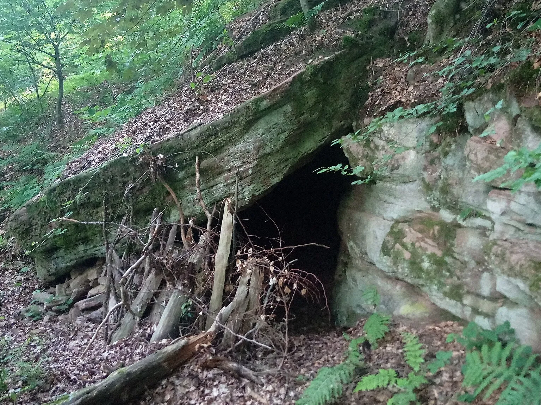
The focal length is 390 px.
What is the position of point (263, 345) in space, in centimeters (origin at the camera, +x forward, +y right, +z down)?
(457, -7, 167)

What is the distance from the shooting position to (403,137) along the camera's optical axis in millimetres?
4922

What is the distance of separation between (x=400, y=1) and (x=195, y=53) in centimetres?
472

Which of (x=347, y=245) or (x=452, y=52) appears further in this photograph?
(x=347, y=245)

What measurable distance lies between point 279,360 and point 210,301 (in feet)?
3.95

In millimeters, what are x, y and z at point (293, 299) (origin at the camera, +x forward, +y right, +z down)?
(7026, 435, 1765)

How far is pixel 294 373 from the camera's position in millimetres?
4366

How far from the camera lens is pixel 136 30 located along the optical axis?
7.25 m

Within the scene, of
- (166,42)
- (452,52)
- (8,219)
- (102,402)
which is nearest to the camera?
(102,402)

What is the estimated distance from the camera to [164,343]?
4962 millimetres

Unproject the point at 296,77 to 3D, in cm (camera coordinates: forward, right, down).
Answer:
(571, 39, -184)

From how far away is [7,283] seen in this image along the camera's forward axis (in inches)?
297

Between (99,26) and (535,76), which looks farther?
(99,26)

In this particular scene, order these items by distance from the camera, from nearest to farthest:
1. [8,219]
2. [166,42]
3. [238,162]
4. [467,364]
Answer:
[467,364]
[238,162]
[8,219]
[166,42]

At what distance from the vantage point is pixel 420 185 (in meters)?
4.89

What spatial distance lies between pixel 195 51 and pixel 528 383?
864 centimetres

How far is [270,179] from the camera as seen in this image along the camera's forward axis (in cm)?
590

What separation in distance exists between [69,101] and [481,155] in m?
13.8

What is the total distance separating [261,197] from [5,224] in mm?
6229

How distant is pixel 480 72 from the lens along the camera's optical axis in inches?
163

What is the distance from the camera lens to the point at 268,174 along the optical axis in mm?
5894

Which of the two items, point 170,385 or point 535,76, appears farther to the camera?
point 170,385

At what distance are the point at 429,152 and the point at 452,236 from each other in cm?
109
